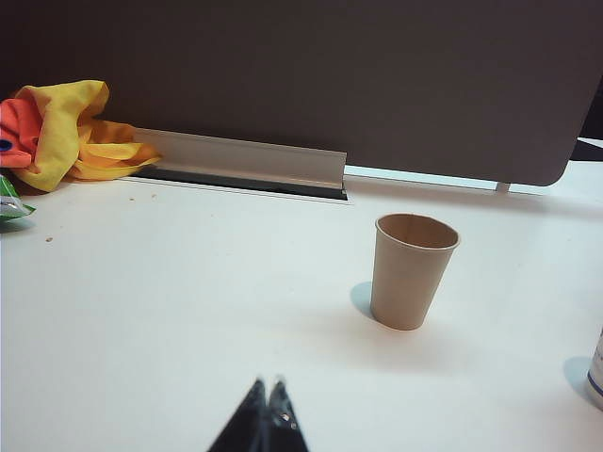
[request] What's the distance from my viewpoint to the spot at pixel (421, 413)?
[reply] 31.0 cm
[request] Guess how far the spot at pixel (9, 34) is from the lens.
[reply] 67.2 cm
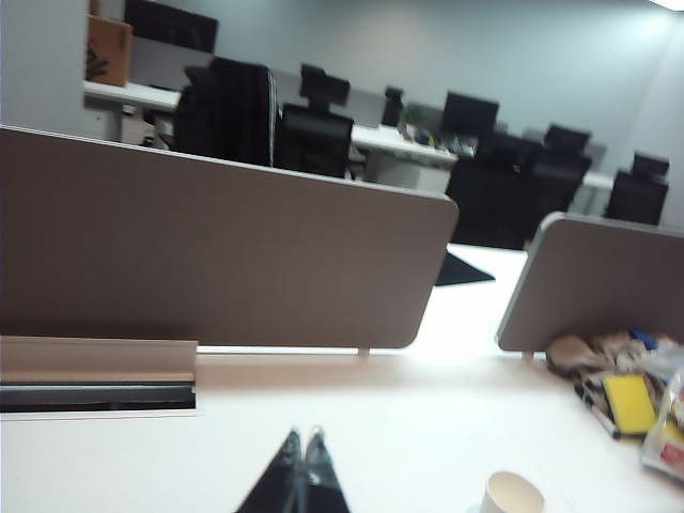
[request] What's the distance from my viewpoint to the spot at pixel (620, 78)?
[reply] 441.4 cm
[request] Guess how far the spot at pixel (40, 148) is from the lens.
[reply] 60.7 cm
